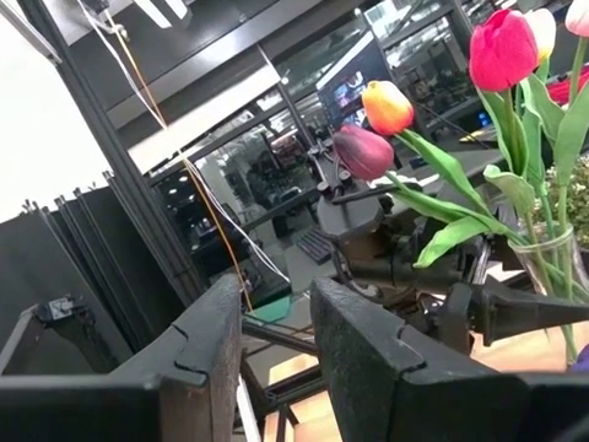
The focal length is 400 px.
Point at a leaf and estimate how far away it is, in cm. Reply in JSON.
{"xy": [463, 228], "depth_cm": 33.8}
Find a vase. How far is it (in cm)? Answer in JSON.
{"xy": [547, 252], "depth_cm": 32.0}
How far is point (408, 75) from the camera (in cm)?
347.1
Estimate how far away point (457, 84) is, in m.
3.429
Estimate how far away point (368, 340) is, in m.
0.069
